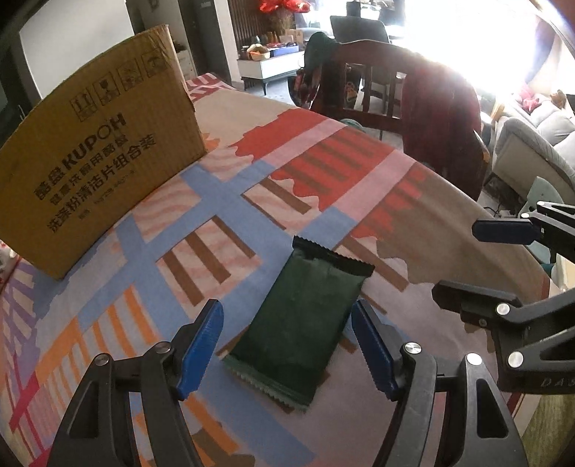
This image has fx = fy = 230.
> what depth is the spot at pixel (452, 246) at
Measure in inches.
It's roughly 6 inches from the lens.
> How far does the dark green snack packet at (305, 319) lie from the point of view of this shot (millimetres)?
Its depth is about 117 millimetres.
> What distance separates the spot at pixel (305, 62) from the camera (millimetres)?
418 millimetres or so.
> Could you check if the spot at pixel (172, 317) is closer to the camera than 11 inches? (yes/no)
yes
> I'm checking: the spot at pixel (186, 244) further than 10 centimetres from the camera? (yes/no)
yes
